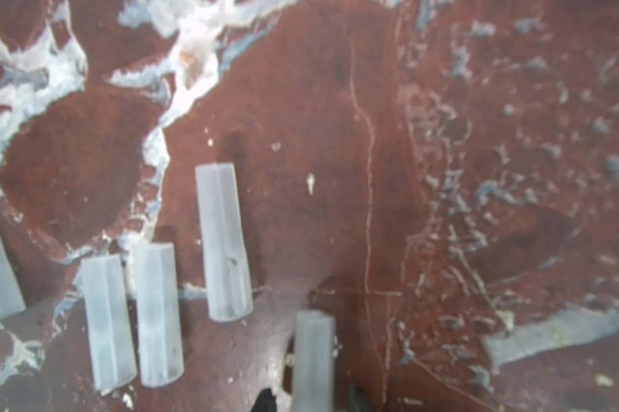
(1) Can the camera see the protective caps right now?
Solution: Yes.
